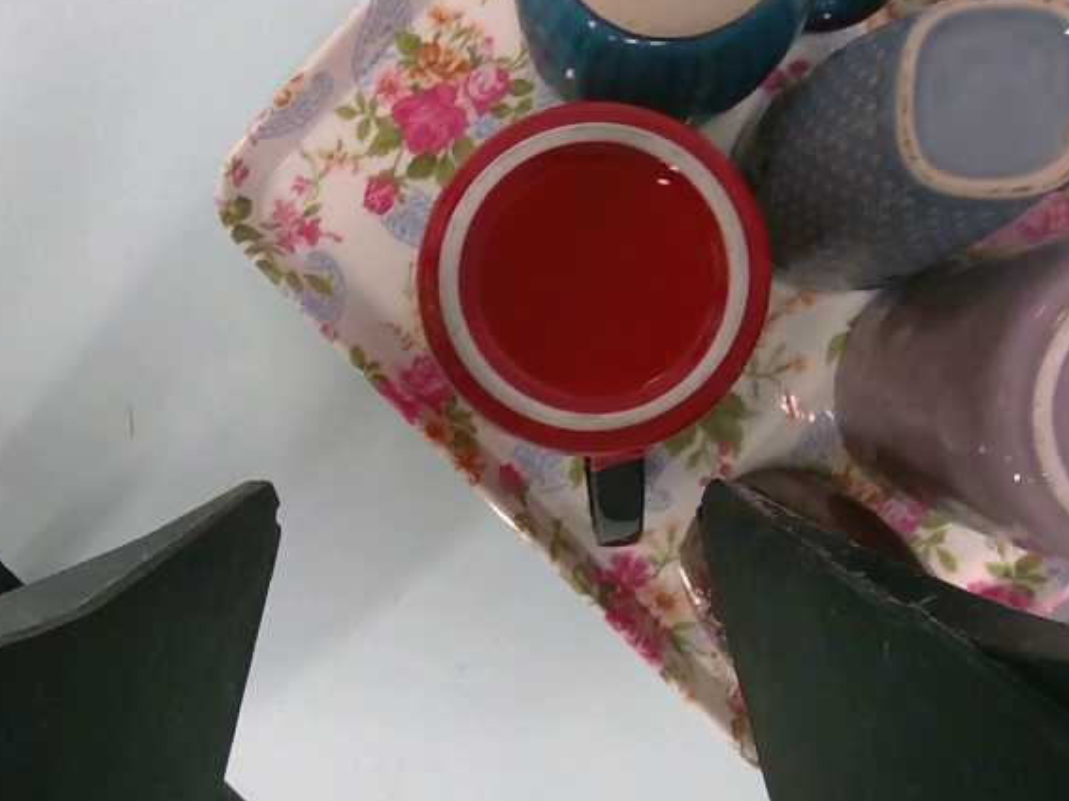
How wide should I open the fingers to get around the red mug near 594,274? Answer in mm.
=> Around 80 millimetres.
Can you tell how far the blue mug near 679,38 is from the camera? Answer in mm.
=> Around 184 millimetres.
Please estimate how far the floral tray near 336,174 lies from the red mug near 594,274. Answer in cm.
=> Around 12.8 centimetres.
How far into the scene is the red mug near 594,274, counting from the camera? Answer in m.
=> Around 0.170 metres.
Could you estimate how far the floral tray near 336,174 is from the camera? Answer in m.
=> Around 0.257 metres.
